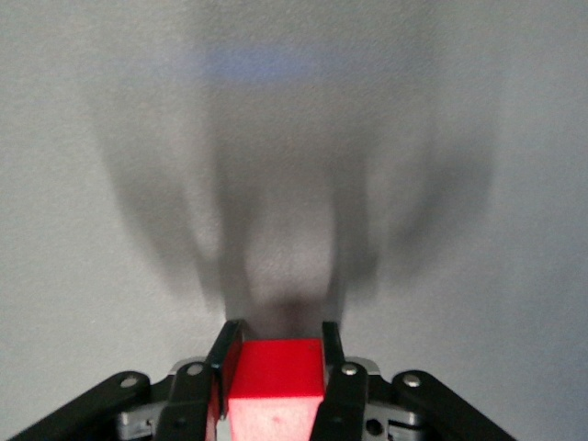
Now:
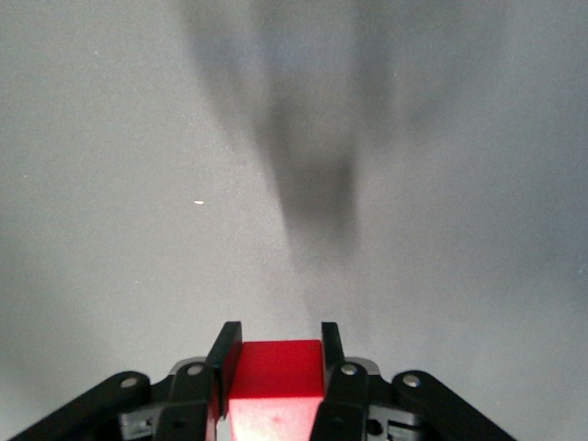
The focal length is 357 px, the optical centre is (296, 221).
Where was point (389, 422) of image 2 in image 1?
on the gripper
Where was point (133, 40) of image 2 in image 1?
[138, 314]
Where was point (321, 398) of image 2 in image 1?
moved
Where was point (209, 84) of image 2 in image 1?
hidden
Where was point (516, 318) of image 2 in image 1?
out of view
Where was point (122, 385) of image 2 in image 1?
on the gripper
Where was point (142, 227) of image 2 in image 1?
out of view
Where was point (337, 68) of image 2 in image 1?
[348, 338]
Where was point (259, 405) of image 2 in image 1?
moved
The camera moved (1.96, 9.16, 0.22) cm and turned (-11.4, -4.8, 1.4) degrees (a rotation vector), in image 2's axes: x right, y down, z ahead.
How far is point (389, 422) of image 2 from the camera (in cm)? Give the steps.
In image 1: it moves with the camera, so can't triangulate
Estimated depth ≈ 10.4 cm
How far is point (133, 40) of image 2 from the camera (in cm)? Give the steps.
In image 1: (138, 314)
Lens distortion: small
Corrected for the turn = (138, 314) rotated by (11.4, 4.8, -1.4) degrees = (178, 242)
Disparity in y = 242 - 40 = 202 px
Pixels from centre = 242 - 221 = 21 px
Depth = (focal length × move down - pixels from centre × move ahead) / disparity = (357 × 9.16 - 21 × 0.22) / 202 = (3270.12 - 4.62) / 202 = 3265.5 / 202 = 16.2 cm
